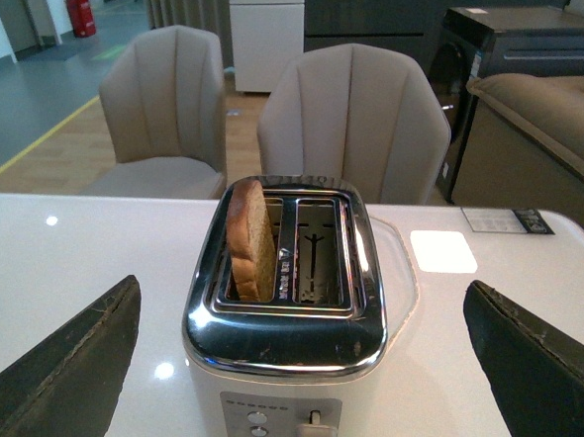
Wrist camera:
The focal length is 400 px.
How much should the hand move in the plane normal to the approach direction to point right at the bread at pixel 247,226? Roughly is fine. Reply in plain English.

The in-plane displacement from the gripper axis to the bread at pixel 247,226 amounts to 3 centimetres to the left and 11 centimetres down.

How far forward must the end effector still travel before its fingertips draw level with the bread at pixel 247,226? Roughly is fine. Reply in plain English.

For the fingertips to be even with the bread at pixel 247,226, the arm must advance 20 centimetres.

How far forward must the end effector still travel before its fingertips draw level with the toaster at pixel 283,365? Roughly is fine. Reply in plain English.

The fingertips would draw level with the toaster at pixel 283,365 after a forward move of 10 centimetres.

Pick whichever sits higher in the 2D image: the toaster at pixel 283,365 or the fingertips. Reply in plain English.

In the 2D image, the fingertips appear higher than the toaster at pixel 283,365.

